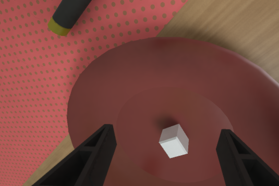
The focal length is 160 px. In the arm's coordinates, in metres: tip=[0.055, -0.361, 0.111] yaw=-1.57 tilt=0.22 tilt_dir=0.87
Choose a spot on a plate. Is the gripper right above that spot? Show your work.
Plate: at (191, 100)
Where the gripper would land: (178, 88)
Gap right in the picture: about 0.013 m
Gap up in the picture: about -0.011 m
Picture right, in the arm's axes = (cos(yaw), sin(yaw)) = (cos(-1.57), sin(-1.57)) = (0.001, -1.000)
Picture up, in the arm's axes = (-sin(yaw), cos(yaw)) = (1.000, 0.001)
Move = gap right * picture right + gap up * picture up = 0.013 * (0.001, -1.000) + (-0.011) * (1.000, 0.001) = (-0.011, -0.013) m
Goal = tip + move = (0.055, -0.361) + (-0.011, -0.013) = (0.044, -0.374) m
Distance to move = sqrt((-0.011)^2 + (-0.013)^2) = 0.017 m
Lined up (within 0.02 m)? 0.017 < 0.02, so yes
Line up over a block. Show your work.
Block: at (174, 141)
Where the gripper would land: (178, 88)
Gap right in the picture: about 0.001 m
Gap up in the picture: about -0.046 m
Picture right, in the arm's axes = (cos(yaw), sin(yaw)) = (cos(-1.57), sin(-1.57)) = (0.001, -1.000)
Picture up, in the arm's axes = (-sin(yaw), cos(yaw)) = (1.000, 0.001)
Move = gap right * picture right + gap up * picture up = 0.001 * (0.001, -1.000) + (-0.046) * (1.000, 0.001) = (-0.046, -0.001) m
Goal = tip + move = (0.055, -0.361) + (-0.046, -0.001) = (0.009, -0.362) m
Distance to move = sqrt((-0.046)^2 + (-0.001)^2) = 0.046 m
Already lined up (within 0.02 m)? 0.046 >= 0.02, so no
